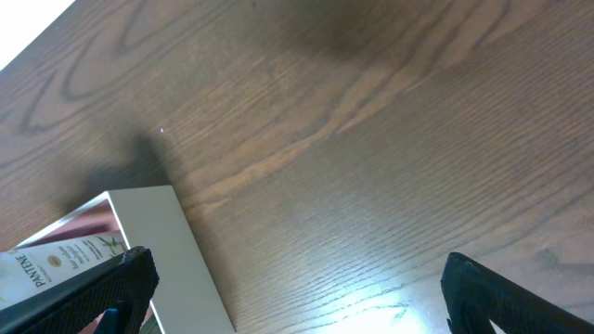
**Please report the left/right offset of the white tube from the gripper. I need it in cm. Positive means left.**
20.1

**How much more must the gripper move forward for its fingers to be level with the white tube in cm?**
10.8

